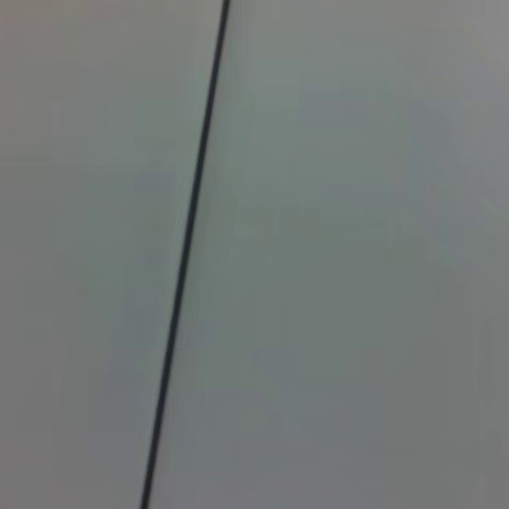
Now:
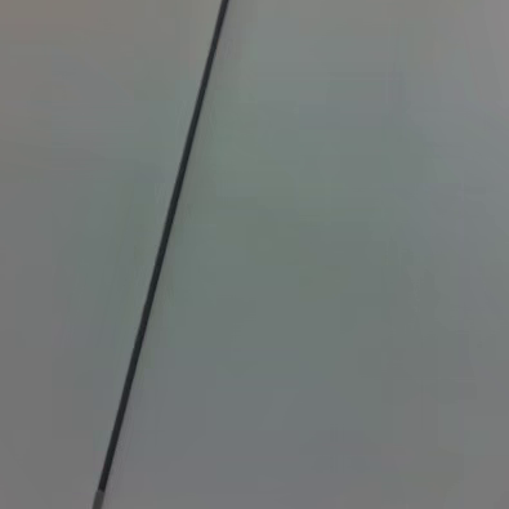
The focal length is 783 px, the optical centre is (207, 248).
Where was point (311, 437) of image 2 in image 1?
[368, 440]
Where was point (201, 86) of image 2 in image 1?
[218, 81]
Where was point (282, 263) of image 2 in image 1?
[321, 258]
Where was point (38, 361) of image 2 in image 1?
[73, 384]
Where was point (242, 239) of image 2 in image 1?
[276, 236]
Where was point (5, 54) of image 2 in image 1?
[11, 67]
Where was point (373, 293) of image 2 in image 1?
[420, 281]
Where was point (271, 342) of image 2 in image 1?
[316, 343]
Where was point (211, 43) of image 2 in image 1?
[225, 34]
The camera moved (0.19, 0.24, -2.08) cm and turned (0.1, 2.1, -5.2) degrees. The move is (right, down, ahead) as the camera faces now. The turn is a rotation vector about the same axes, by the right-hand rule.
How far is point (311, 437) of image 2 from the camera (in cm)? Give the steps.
Match in image 1: (368, 440)
Lens distortion: small
Without the rotation = (368, 440) rotated by (-0.1, -2.1, 5.2) degrees = (320, 453)
Shift in y = 453 − 437 = 16 px
Pixels from centre = 453 − 248 = 205 px
Depth = (focal length × move down − pixels from centre × move ahead) ÷ shift = (783 × 0.24 − 205 × (-2.08)) ÷ 16 = (187.92 − (-426.4)) ÷ 16 = 614.32 ÷ 16 = 38.4 cm
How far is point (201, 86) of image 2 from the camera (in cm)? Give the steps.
Match in image 1: (218, 81)
Lens distortion: small
Without the rotation = (218, 81) rotated by (-0.1, -2.1, 5.2) degrees = (204, 83)
Shift in x = 204 − 201 = 3 px, too small to triangulate
Estimated depth ≈ 41.4 cm
